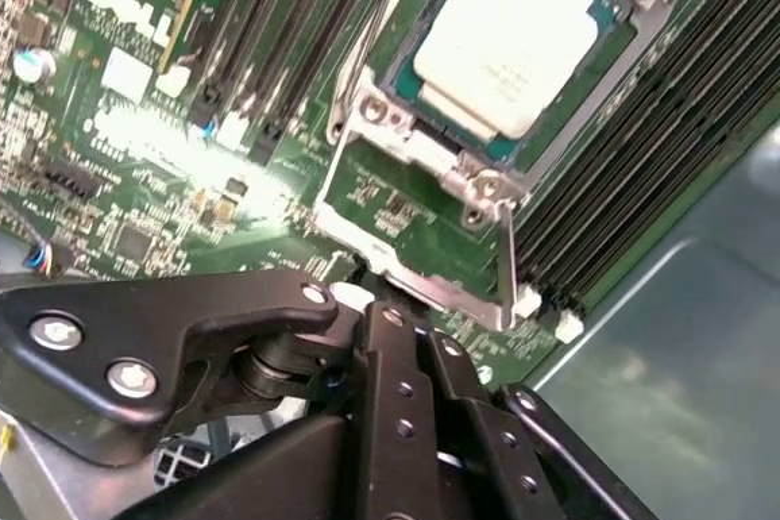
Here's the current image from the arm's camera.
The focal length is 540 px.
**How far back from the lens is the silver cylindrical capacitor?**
161 mm

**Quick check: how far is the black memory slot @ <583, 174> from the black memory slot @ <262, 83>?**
110 mm

